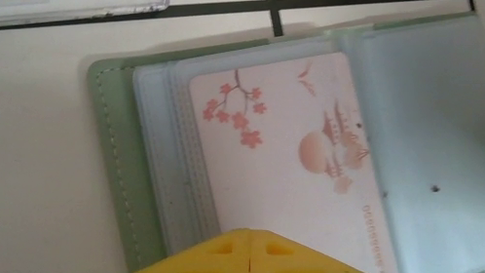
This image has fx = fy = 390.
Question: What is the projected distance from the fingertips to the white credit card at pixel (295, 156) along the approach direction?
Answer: 33 mm more.

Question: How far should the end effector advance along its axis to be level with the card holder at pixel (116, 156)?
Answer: About 23 mm, forward only.

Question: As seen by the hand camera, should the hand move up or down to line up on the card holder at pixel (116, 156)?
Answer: Up, in its own frame.

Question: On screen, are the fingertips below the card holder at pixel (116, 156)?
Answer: Yes.

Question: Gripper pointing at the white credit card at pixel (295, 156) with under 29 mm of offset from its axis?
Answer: Yes

